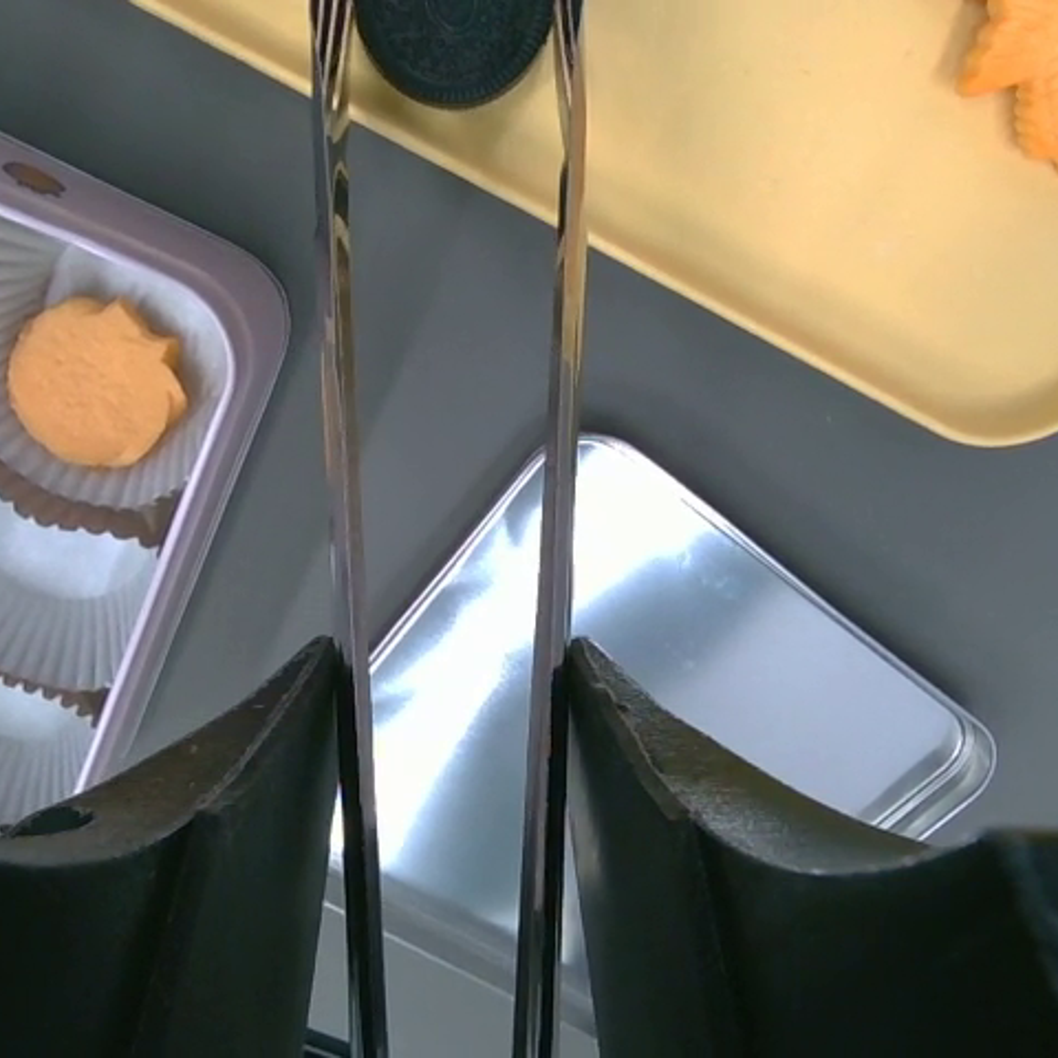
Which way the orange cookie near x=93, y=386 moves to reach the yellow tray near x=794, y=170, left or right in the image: right.
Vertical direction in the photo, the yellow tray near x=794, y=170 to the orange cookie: down.
